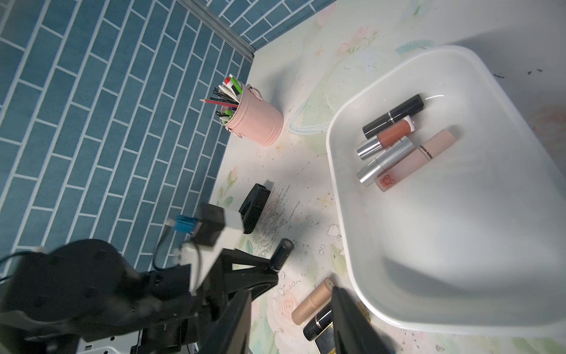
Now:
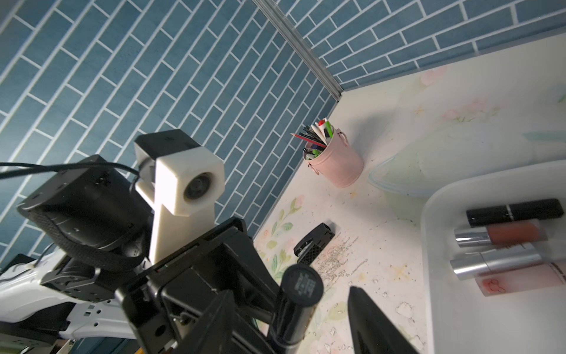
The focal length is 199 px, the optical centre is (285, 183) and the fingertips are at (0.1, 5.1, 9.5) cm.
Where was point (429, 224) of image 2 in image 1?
[335, 146]
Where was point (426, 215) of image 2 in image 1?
[330, 138]
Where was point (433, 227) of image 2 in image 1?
[339, 149]
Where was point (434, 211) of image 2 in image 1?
[337, 133]
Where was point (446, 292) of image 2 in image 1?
[357, 201]
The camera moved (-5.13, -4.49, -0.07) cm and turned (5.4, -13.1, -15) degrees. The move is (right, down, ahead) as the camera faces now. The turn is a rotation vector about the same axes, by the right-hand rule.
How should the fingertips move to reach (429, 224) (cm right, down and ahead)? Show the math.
In image 1: (335, 146)
Lens distortion: small, but non-square pixels can throw off triangulation
Estimated depth: about 26.3 cm
Right of the camera: about 19.1 cm
Down from the camera: about 5.0 cm
Offset = (right, down, depth) - fingertips = (19.1, 5.0, 26.3) - (0.1, 5.1, 9.5) = (19.0, -0.1, 16.8) cm
Would closing now pinch that exact spot? no
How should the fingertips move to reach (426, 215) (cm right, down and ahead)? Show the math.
In image 1: (330, 138)
Lens distortion: small, but non-square pixels can throw off triangulation
Estimated depth: about 26.4 cm
Right of the camera: about 18.7 cm
Down from the camera: about 3.9 cm
Offset = (right, down, depth) - fingertips = (18.7, 3.9, 26.4) - (0.1, 5.1, 9.5) = (18.6, -1.2, 16.9) cm
Would closing now pinch that exact spot? no
